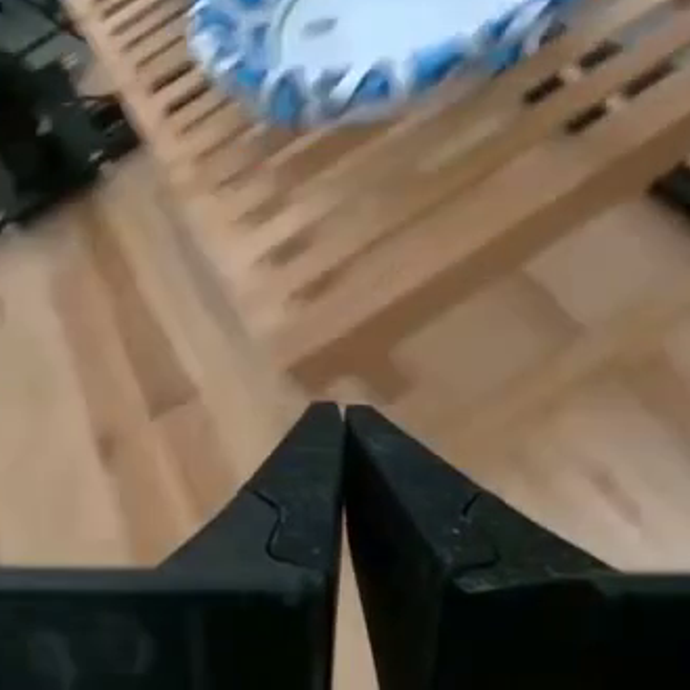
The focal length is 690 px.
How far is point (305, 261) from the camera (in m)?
0.28
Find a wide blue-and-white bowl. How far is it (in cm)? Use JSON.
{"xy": [397, 1], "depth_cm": 33.5}
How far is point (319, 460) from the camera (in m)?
0.08
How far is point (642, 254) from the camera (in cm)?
42.2
